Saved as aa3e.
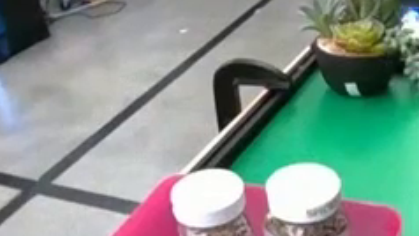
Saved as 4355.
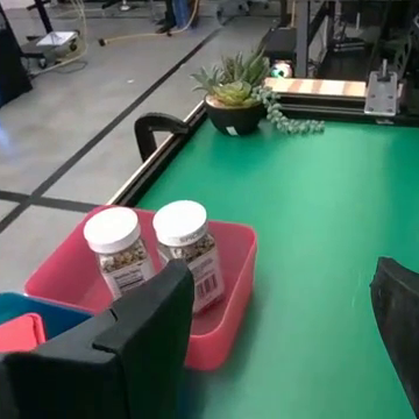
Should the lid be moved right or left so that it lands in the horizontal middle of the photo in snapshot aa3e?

left

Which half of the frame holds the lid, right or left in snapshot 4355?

left

